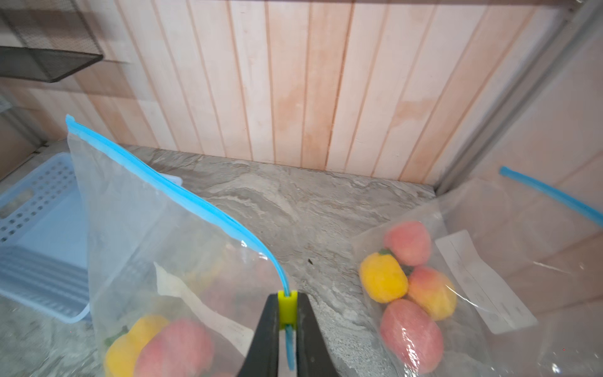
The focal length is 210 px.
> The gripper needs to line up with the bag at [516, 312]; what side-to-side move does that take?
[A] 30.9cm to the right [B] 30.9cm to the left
[A]
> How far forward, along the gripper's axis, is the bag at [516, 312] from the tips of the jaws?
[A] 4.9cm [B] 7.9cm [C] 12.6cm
[C]
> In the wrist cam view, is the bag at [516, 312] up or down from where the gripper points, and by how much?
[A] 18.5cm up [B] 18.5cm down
[B]
